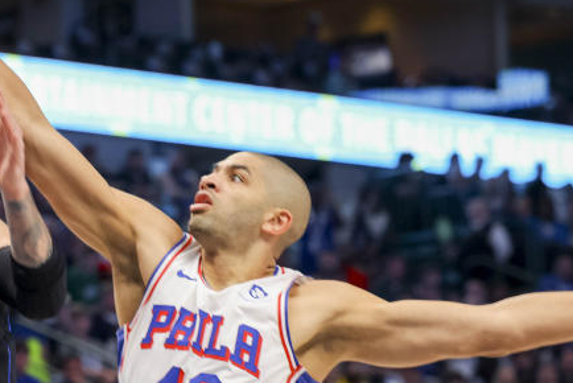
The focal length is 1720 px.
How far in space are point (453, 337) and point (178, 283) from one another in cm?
89

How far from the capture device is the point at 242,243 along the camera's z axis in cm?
566

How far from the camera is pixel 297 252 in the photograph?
20.2 m

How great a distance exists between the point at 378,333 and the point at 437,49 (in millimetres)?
26041

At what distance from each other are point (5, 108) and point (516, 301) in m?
1.91

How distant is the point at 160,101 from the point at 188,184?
6.99ft

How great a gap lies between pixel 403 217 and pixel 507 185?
218cm

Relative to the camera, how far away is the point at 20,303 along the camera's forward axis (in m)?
4.58

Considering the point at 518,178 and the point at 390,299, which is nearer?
the point at 390,299

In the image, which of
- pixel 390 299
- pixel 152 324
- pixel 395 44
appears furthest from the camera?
pixel 395 44

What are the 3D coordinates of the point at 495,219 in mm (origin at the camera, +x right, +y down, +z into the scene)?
(2643, 355, 22062)

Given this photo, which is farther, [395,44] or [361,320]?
[395,44]

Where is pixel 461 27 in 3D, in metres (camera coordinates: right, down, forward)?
(3.13, -2.95, 31.07)

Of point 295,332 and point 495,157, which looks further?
point 495,157

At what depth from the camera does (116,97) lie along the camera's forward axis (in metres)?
22.4

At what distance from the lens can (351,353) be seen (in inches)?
220

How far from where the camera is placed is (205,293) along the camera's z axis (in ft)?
18.2

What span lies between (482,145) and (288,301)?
20.1 meters

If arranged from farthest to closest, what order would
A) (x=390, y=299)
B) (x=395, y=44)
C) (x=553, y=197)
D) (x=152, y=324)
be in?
(x=395, y=44), (x=553, y=197), (x=390, y=299), (x=152, y=324)

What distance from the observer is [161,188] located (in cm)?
2045

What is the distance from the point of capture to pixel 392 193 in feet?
72.5

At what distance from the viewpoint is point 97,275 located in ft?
58.8

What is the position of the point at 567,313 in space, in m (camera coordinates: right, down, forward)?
(0.87, 0.38, 5.46)
